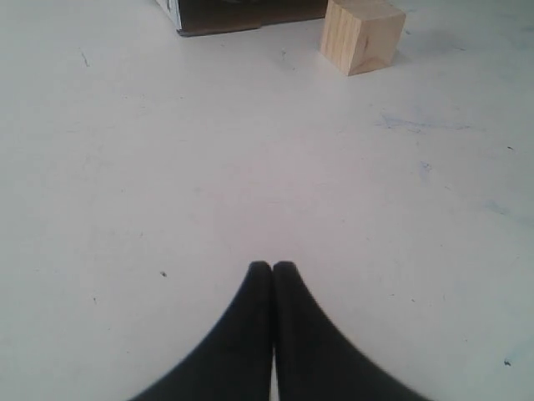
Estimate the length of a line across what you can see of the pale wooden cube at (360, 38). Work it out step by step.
Real size ≈ 8.4 cm
Edge pixels: (321, 38), (400, 38)
Size in pixels = 400 − 321 = 79 px
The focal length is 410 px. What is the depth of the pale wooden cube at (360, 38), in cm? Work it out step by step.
Distance = focal length × real size ÷ size in pixels = 410 × 8.4 ÷ 79 = 43.6 cm
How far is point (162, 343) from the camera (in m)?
0.22
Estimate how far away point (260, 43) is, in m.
0.49
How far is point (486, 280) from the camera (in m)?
0.27
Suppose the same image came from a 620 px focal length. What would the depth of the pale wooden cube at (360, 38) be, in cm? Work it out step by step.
Distance = focal length × real size ÷ size in pixels = 620 × 8.4 ÷ 79 = 65.9 cm
